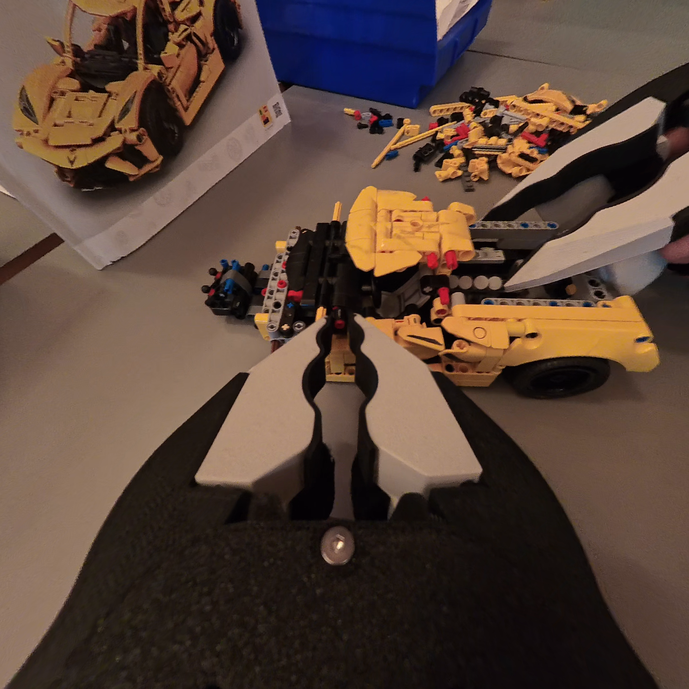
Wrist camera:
**For this image, determine the depth of the spot at column 73, row 144.**
about 19.2 cm

**Find the depth of the grey table located at column 112, row 410.**
about 18.1 cm

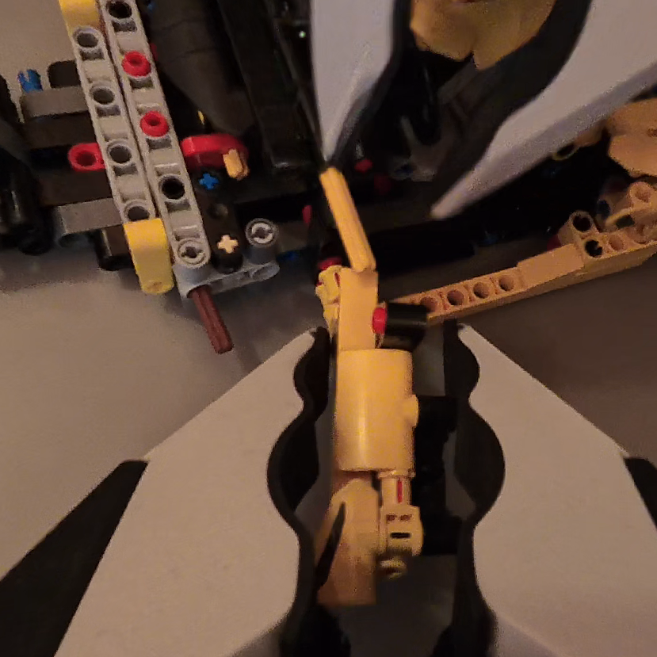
**For this image, determine the depth of the partly built toy car chassis located at column 128, row 142.**
about 15.0 cm

**Find the depth of the yellow brick sub-assembly located at column 372, row 422.**
about 12.0 cm

